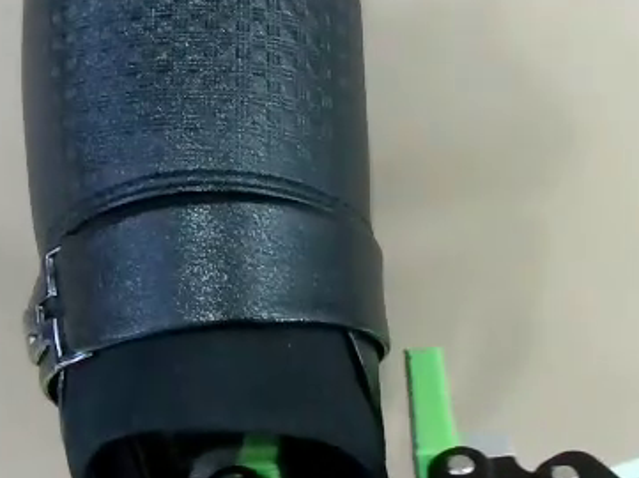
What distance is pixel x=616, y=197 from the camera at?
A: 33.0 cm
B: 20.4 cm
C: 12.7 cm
B: 20.4 cm
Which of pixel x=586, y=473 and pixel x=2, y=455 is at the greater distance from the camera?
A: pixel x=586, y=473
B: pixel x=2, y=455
B: pixel x=2, y=455
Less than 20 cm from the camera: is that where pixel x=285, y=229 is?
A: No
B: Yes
B: Yes
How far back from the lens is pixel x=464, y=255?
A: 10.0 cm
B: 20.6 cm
B: 20.6 cm
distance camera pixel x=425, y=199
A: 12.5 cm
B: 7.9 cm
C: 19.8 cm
C: 19.8 cm
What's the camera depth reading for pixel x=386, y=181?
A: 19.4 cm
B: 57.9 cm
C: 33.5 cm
A: 19.4 cm
